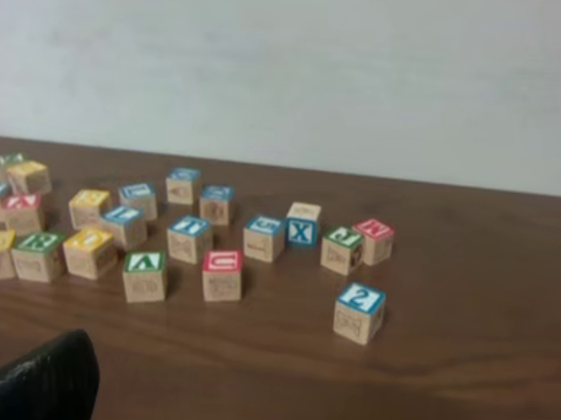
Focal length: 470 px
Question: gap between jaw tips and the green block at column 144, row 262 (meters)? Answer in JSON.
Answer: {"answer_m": 0.320}

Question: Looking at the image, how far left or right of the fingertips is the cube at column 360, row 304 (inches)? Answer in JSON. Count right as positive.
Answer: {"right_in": 1.0}

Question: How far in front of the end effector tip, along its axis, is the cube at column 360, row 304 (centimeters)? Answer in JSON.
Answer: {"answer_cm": 21.4}

